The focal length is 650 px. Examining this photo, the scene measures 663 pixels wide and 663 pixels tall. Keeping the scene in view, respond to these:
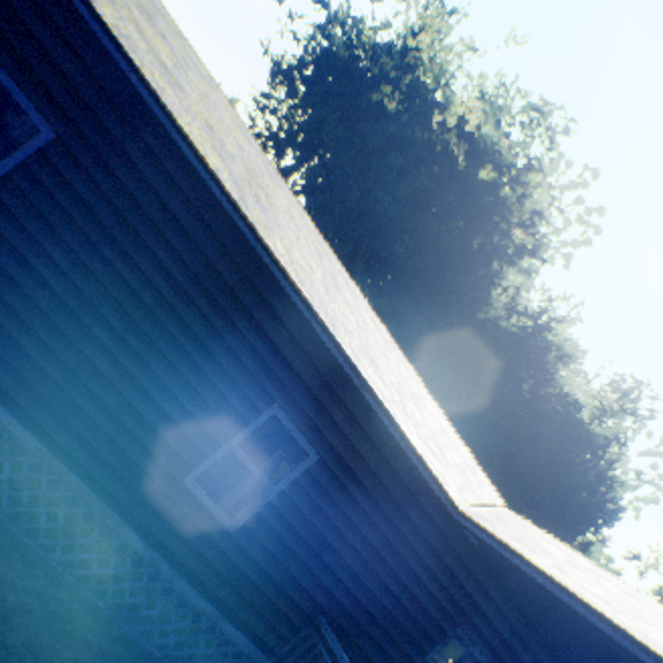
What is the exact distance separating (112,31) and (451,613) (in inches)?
356

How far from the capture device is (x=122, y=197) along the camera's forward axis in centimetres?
778

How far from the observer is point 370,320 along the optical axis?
12888mm

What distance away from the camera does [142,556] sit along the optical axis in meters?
8.34

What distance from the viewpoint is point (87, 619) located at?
25.5 feet

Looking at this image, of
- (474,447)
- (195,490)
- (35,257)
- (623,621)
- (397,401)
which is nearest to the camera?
(623,621)

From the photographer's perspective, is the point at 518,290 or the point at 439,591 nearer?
the point at 439,591

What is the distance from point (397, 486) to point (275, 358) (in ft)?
8.86

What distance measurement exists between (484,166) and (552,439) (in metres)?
17.7

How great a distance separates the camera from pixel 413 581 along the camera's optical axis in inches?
381

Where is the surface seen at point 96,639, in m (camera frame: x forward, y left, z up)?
(7.51, 2.86, -3.77)

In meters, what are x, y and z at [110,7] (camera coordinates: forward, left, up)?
(7.07, 2.21, 3.20)

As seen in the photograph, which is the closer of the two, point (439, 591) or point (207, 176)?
point (207, 176)

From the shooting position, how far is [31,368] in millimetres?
7636

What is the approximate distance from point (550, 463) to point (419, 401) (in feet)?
116

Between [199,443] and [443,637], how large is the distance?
5282 mm

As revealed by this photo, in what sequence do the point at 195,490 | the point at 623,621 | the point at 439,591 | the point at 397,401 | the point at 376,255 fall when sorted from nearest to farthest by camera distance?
the point at 623,621 → the point at 195,490 → the point at 397,401 → the point at 439,591 → the point at 376,255

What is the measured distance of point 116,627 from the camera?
8.27 meters

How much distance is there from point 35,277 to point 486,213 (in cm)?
3418

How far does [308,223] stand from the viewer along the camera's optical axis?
13075mm

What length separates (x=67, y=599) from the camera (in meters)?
7.73

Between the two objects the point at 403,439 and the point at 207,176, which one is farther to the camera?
the point at 403,439

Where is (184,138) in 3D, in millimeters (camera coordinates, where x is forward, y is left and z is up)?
(6715, 1426, 1844)
